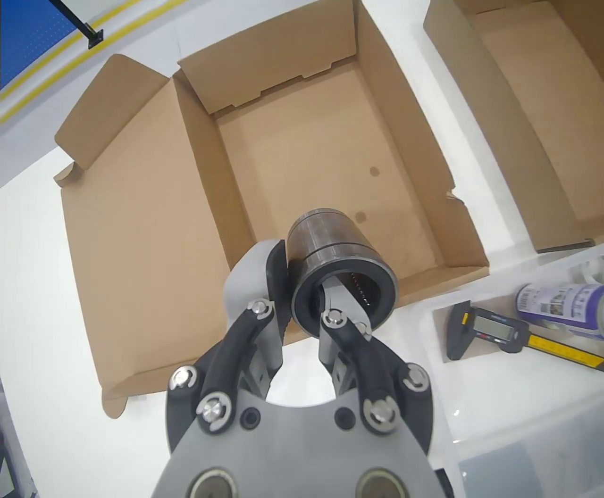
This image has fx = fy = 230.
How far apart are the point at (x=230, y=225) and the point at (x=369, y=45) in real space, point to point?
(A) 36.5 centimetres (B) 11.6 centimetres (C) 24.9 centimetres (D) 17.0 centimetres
C
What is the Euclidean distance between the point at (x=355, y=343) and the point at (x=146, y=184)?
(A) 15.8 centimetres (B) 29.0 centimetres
B
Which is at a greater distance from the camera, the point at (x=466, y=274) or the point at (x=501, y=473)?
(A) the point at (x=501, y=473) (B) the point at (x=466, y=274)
A
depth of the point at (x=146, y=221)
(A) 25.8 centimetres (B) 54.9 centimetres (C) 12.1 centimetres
A
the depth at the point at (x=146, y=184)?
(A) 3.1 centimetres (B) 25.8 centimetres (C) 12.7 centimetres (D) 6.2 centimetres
B
